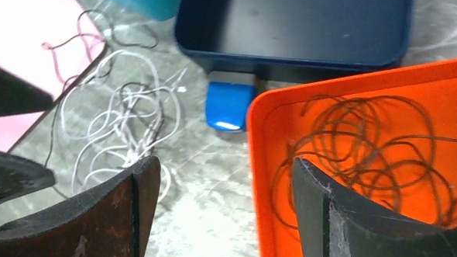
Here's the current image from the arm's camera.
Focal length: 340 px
Input: Can you see the orange tray? Return a boolean.
Output: True
